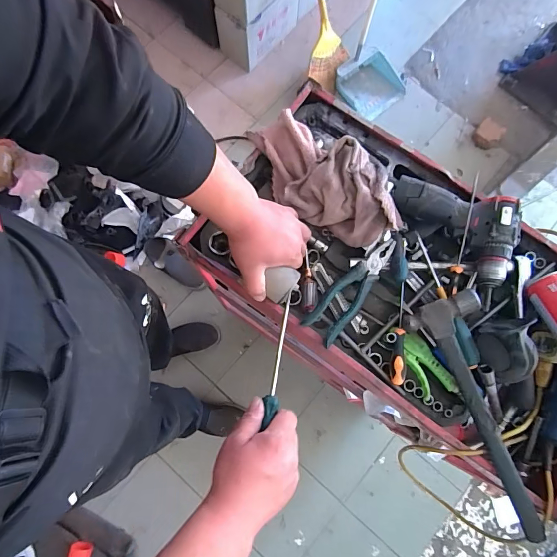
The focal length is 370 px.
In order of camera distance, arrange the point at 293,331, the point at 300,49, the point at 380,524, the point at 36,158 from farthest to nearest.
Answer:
the point at 300,49, the point at 36,158, the point at 380,524, the point at 293,331

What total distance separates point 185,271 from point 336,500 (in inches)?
38.32

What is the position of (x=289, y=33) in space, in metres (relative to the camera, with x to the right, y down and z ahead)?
(0.047, -1.044, 1.632)

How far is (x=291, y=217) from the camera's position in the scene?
0.556 meters

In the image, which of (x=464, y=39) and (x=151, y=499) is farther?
(x=464, y=39)

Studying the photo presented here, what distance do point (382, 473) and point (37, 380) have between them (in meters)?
1.284

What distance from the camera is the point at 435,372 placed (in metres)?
0.575

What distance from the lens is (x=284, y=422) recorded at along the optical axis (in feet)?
1.450

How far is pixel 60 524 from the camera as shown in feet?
3.948

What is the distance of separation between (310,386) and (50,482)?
3.671ft

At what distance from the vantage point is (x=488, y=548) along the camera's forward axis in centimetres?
119.5

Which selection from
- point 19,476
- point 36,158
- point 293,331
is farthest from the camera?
point 36,158

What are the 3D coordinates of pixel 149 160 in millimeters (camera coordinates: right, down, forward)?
(-119, -109, 350)

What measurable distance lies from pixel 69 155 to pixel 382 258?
43.6 centimetres

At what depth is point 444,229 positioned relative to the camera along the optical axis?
0.640 meters

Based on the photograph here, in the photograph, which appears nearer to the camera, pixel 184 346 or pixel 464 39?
pixel 184 346

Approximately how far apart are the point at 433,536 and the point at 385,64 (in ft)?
5.917

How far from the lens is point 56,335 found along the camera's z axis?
27.7 centimetres

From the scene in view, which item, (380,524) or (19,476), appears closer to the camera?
(19,476)

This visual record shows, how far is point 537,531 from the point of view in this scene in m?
0.494

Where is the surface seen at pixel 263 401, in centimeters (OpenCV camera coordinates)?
(-1.9, 16.1, 47.4)

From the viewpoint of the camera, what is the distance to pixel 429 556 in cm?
119.0

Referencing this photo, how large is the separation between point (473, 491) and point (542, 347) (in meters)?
0.951
